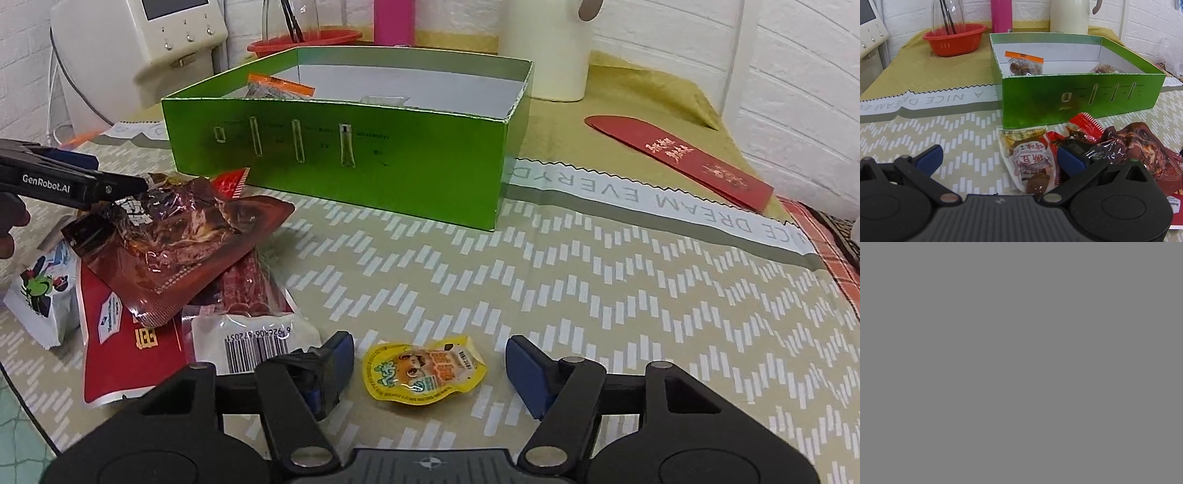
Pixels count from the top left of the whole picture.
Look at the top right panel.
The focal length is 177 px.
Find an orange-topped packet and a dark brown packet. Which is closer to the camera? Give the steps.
Orange-topped packet: at (1023, 63), depth: about 24.2 cm
Dark brown packet: at (1138, 148), depth: about 13.2 cm
Depths: 13.2 < 24.2
Answer: dark brown packet
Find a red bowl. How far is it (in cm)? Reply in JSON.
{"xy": [955, 40], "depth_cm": 39.9}
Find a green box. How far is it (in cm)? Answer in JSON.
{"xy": [1079, 98], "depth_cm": 19.4}
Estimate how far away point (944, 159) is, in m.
0.174
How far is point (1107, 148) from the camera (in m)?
0.134
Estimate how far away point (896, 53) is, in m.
0.554
